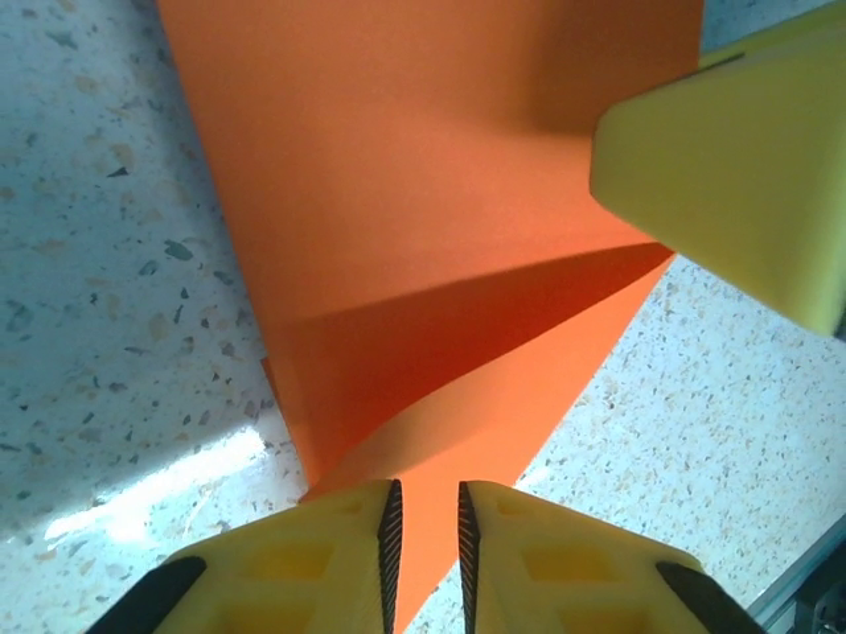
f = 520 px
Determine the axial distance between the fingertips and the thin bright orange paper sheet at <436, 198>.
32 mm
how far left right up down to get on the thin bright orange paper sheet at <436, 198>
Right 1 mm / up 48 mm
